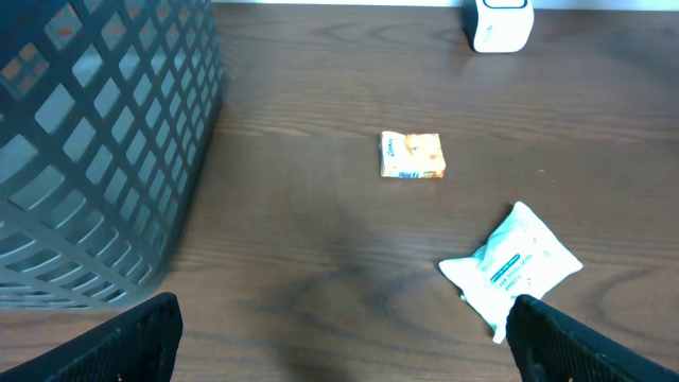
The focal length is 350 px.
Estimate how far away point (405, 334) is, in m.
0.314
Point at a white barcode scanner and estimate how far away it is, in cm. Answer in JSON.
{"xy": [495, 19], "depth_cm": 51.7}
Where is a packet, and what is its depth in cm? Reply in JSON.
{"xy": [522, 263], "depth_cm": 32.8}
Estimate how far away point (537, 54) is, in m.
0.567
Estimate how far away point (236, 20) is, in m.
0.607
